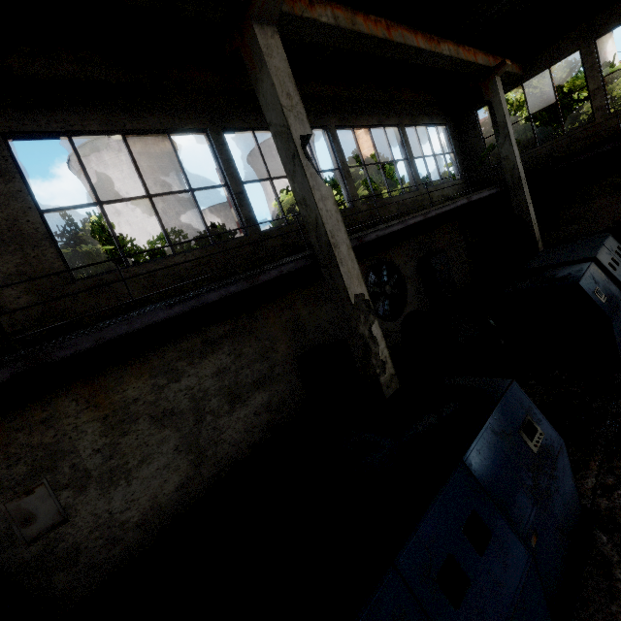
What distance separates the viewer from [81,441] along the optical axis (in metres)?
5.32

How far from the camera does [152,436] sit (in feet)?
19.6

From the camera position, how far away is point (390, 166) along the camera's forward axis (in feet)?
83.0

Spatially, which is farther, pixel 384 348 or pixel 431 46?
pixel 431 46

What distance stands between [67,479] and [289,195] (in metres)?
15.9

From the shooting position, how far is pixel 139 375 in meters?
5.94

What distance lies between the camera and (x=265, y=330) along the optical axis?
7.67m

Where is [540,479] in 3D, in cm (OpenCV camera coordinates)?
(226, 166, 304)

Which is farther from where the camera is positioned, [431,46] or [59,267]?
[431,46]

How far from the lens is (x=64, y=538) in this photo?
506cm

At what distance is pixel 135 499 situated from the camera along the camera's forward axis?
5.70m

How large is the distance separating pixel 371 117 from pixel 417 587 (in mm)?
12671

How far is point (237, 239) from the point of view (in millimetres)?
7543

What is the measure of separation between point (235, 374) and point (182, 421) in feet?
4.67

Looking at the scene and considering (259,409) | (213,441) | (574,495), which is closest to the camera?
(574,495)

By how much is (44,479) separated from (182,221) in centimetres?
7618

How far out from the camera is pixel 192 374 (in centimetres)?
653

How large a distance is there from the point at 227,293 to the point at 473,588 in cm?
408

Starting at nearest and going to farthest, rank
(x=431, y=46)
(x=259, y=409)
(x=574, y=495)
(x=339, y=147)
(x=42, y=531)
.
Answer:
(x=574, y=495) → (x=42, y=531) → (x=259, y=409) → (x=431, y=46) → (x=339, y=147)

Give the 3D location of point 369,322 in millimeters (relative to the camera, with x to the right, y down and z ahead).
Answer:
(1066, 220, 5637)

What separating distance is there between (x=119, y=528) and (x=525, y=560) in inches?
245

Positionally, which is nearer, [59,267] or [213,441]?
[59,267]

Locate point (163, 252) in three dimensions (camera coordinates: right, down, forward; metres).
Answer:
(-7.24, -2.84, 15.30)
